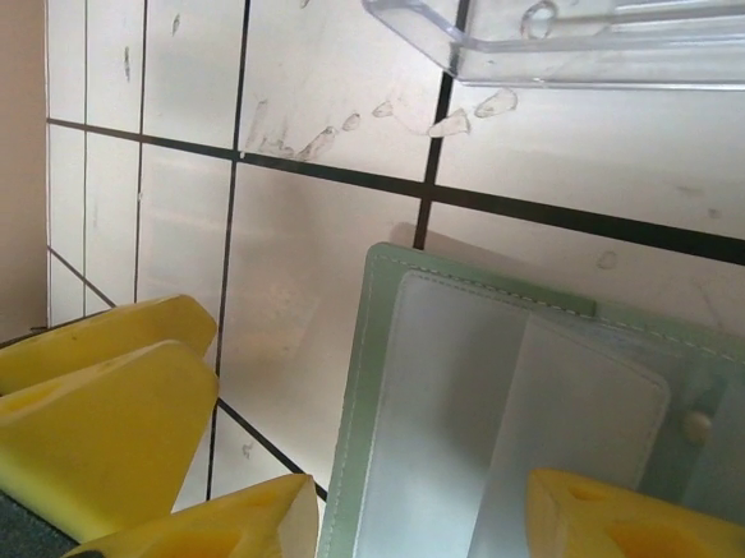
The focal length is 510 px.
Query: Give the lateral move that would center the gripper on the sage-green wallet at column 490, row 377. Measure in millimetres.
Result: For the sage-green wallet at column 490, row 377: 16 mm to the right.
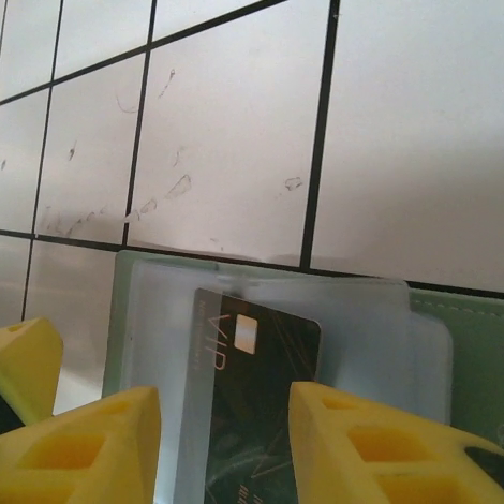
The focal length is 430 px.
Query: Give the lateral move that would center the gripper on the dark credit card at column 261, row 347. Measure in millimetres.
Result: For the dark credit card at column 261, row 347: 12 mm to the right.
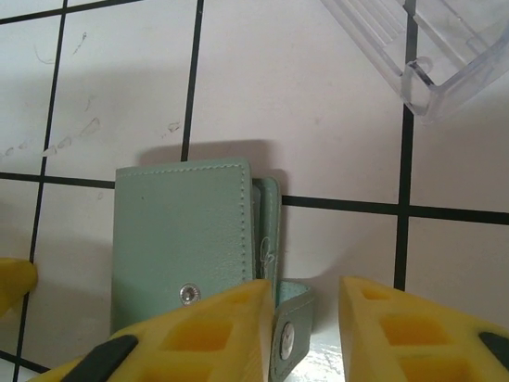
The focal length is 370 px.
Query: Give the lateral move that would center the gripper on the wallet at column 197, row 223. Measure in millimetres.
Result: For the wallet at column 197, row 223: 40 mm to the left.
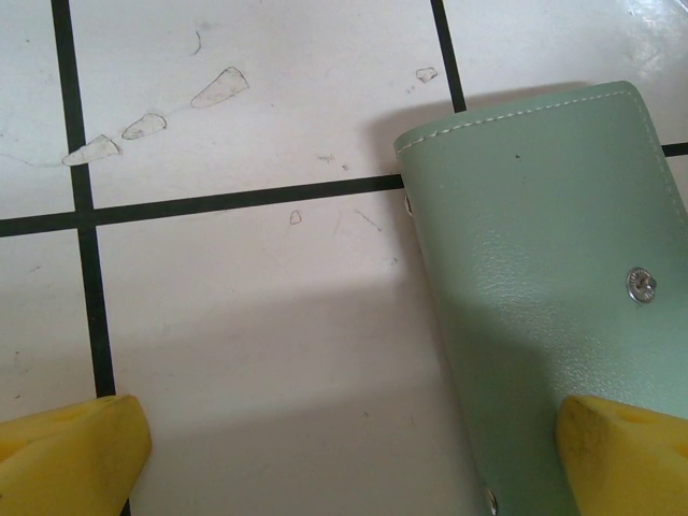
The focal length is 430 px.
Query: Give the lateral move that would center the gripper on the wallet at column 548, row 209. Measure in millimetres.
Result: For the wallet at column 548, row 209: 47 mm to the right.
